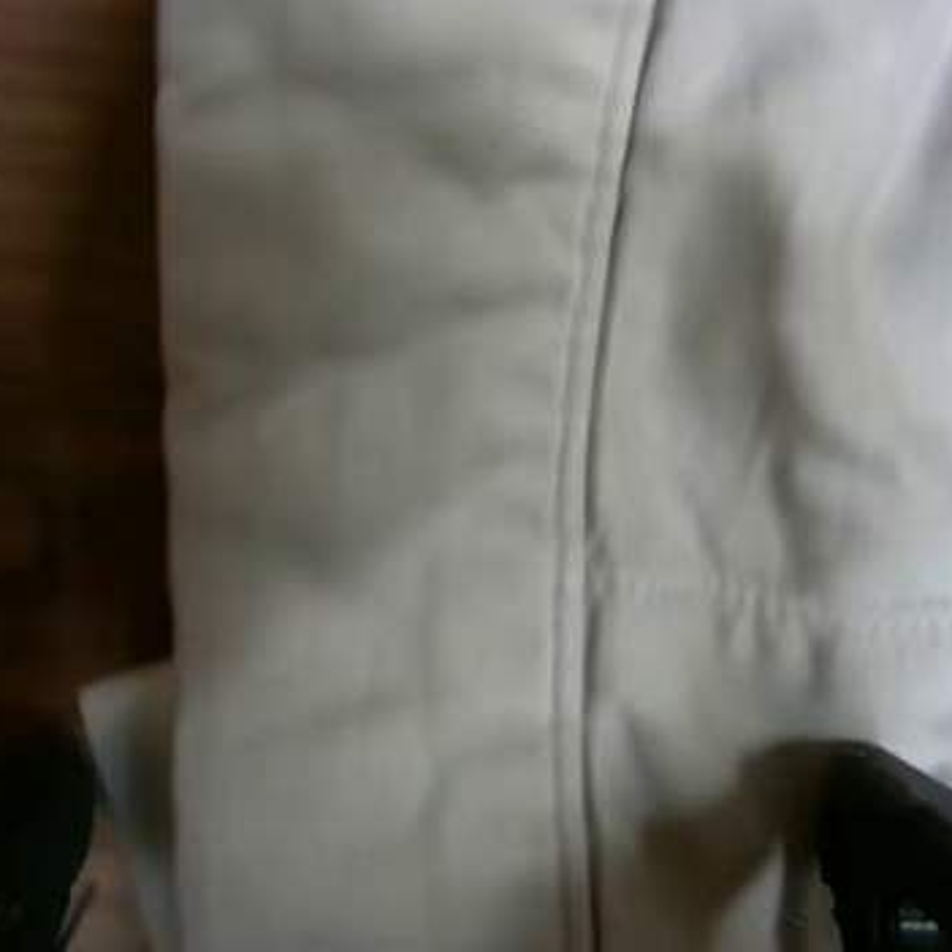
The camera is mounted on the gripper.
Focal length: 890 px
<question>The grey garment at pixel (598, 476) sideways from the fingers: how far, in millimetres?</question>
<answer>I'd say 14 millimetres right.</answer>
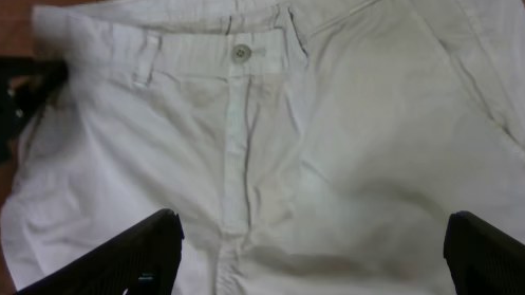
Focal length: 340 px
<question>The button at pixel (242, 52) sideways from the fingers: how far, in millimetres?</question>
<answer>I'd say 68 millimetres left.</answer>
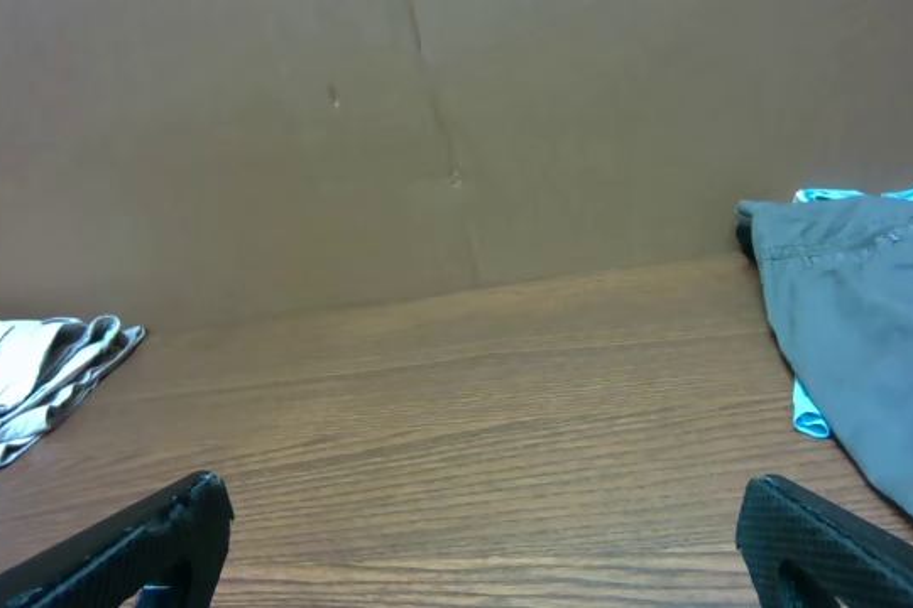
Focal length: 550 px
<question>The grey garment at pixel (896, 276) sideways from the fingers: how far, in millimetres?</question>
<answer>I'd say 302 millimetres right.</answer>
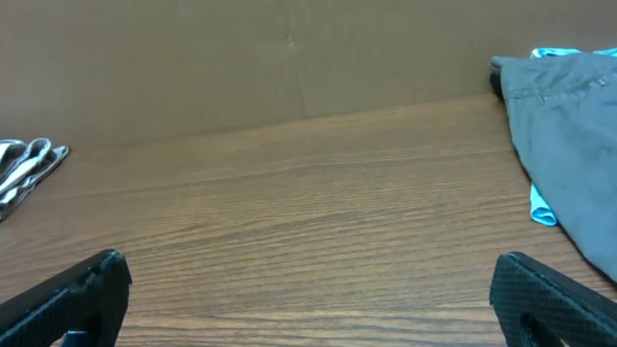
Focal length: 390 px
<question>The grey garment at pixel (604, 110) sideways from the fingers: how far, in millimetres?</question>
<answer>I'd say 302 millimetres right.</answer>
